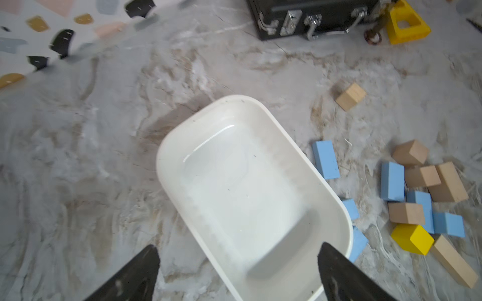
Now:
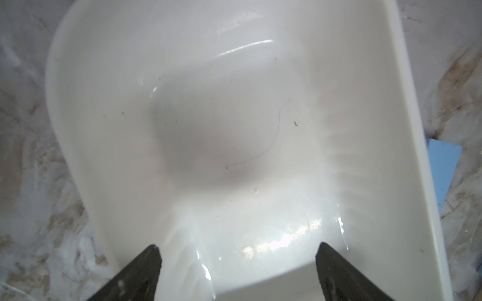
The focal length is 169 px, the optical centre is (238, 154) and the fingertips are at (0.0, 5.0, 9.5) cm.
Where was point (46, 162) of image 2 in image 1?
[126, 224]
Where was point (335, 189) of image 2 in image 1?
[286, 180]
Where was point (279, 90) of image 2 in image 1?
[243, 144]
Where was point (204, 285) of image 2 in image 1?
[237, 267]
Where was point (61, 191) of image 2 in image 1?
[137, 239]
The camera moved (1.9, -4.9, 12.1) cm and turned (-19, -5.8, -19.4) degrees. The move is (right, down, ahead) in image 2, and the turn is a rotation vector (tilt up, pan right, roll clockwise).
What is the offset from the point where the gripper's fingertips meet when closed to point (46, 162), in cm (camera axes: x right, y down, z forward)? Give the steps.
Match in image 1: (126, 224)
Lens distortion: small
With the camera's turn undone = (126, 224) rotated by (19, 5.8, 19.4) degrees = (147, 130)
Disparity in x = 147 − 46 = 101 px
Pixels from centre = 147 − 238 = -91 px
Depth = (focal length × move right − pixels from centre × move ahead) / disparity = (169 × 1.9 − (-91) × 12.1) / 101 = (321.1 − (-1101.1)) / 101 = 1422.2 / 101 = 14.1 cm
Right of the camera = (x − centre x) × depth / focal length = (46 − 238) × 14.1 / 169 = -16.0 cm
Down from the camera = (y − centre y) × depth / focal length = (162 − 154) × 14.1 / 169 = 0.7 cm
Offset = (right, down, depth) − fingertips = (-16.0, 0.7, 14.1) − (0.0, 5.0, 9.5) = (-16.0, -4.3, 4.6) cm
Between the fingers? no
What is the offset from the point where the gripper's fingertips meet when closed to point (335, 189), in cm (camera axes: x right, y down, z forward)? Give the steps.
Match in image 1: (286, 180)
Lens distortion: small
With the camera's turn undone = (286, 180) rotated by (19, 5.8, 19.4) degrees = (302, 142)
Disparity in y = 142 − 189 = -47 px
Pixels from centre = 142 − 154 = -12 px
Depth = (focal length × move down − pixels from centre × move ahead) / disparity = (169 × (-4.9) − (-12) × 12.1) / (-47) = (-828.1 − (-145.2)) / (-47) = -682.9 / (-47) = 14.5 cm
Right of the camera ≈ 8.3 cm
Down from the camera ≈ 2.8 cm
Offset = (right, down, depth) − fingertips = (8.3, 2.8, 14.5) − (0.0, 5.0, 9.5) = (8.3, -2.2, 5.0) cm
Between the fingers? no
